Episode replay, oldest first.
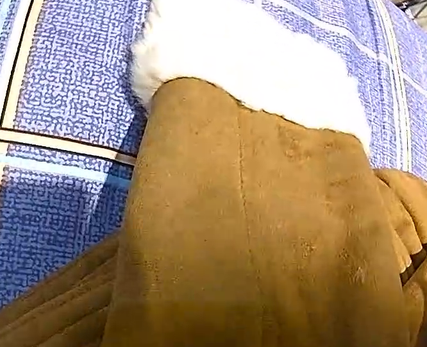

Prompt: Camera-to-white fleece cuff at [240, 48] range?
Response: 23.7 cm.

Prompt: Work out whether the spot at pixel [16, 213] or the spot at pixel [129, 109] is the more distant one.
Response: The spot at pixel [129, 109].

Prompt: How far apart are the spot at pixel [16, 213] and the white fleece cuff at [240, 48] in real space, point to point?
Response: 16.1 cm.

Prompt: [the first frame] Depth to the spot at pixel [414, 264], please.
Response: 24.2 cm.

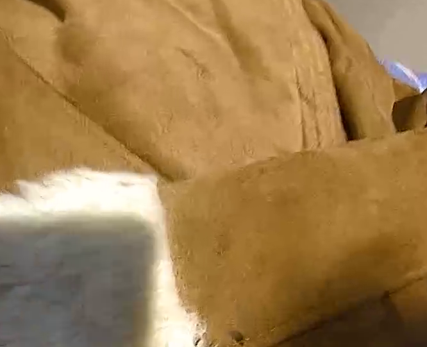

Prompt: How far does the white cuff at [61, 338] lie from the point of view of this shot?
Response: 11.7 cm.

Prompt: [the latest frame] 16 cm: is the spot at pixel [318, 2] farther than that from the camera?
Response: Yes.

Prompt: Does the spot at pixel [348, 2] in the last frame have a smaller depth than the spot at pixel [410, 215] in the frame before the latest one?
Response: No.

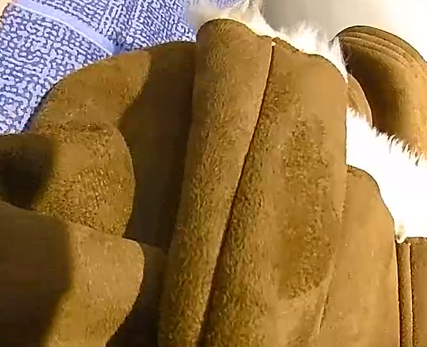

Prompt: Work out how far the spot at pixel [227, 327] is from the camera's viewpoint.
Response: 8.6 cm.

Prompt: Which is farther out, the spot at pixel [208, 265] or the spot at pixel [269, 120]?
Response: The spot at pixel [269, 120].

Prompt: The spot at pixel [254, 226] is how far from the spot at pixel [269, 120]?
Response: 3.4 cm.

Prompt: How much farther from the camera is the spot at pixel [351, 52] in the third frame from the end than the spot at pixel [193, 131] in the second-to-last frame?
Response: 12.3 cm.

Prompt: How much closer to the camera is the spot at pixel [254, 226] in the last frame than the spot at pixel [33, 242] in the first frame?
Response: 7.4 cm.

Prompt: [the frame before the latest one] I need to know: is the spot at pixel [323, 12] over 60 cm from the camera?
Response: No.

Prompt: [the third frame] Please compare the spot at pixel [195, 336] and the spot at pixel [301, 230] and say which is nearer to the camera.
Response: The spot at pixel [195, 336].

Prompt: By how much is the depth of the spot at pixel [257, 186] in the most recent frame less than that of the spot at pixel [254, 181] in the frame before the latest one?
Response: 5.1 cm.

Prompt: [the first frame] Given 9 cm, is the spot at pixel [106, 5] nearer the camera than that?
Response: No.

